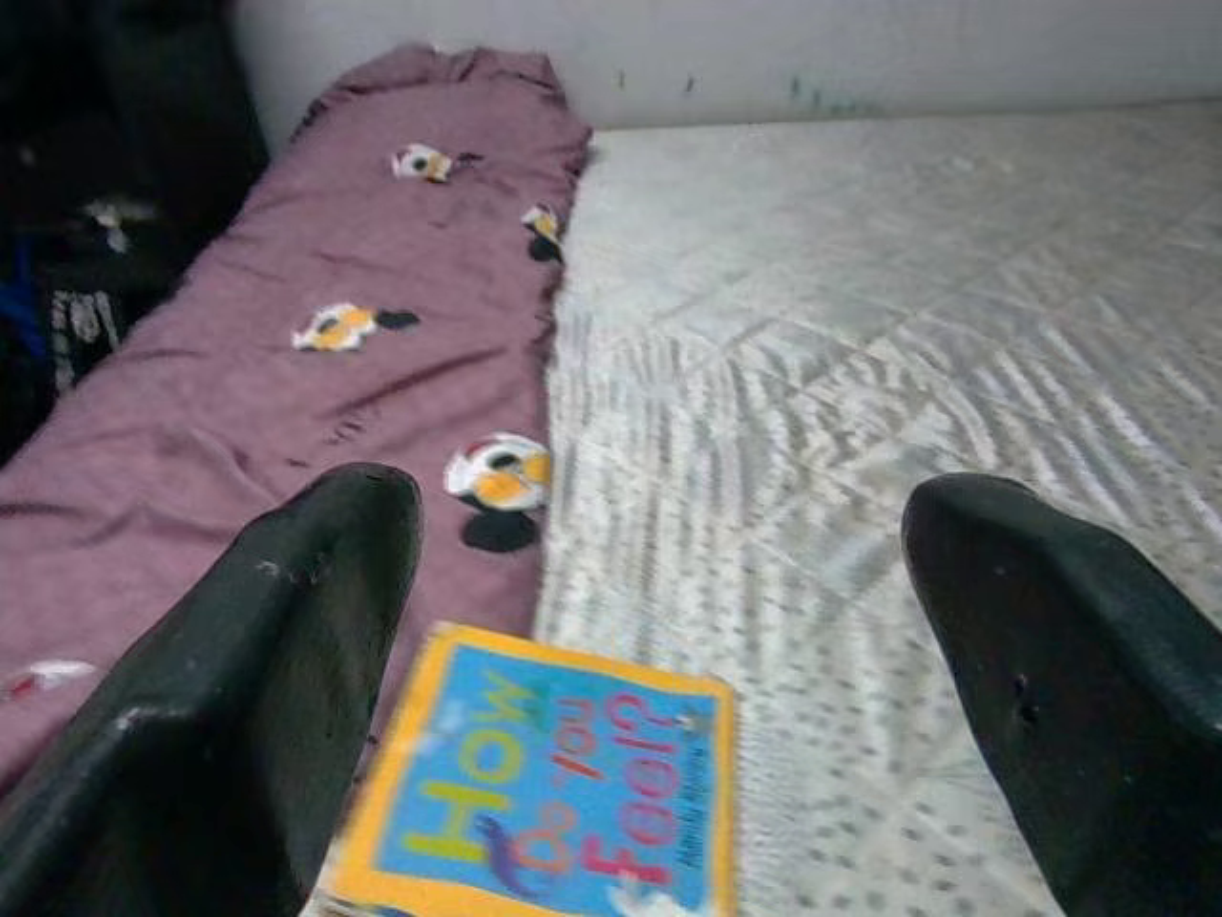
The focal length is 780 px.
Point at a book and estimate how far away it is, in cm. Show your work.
Pixel: (545, 805)
Endpoints: (371, 772), (734, 772)
Span in pixels = 734 - 371 = 363 px
Physical span ≈ 18.9 cm
Depth = focal length · physical span / span in pixels = 780 · 18.9 / 363 = 40.6 cm
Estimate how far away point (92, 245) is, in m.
1.16
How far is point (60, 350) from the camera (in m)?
1.14
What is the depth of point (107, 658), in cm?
46.7
